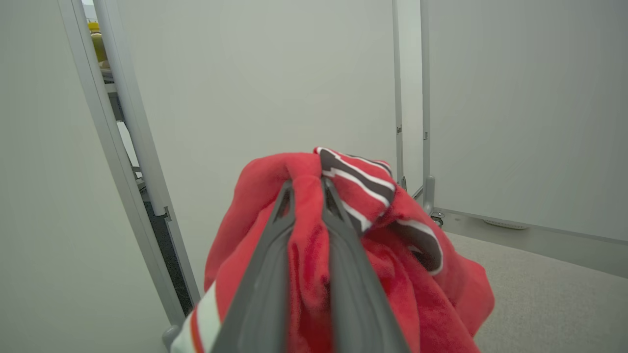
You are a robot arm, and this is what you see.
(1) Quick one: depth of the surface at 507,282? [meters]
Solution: 0.374 m
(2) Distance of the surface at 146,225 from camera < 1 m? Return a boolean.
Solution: true
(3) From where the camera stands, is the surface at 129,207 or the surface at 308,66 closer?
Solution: the surface at 129,207
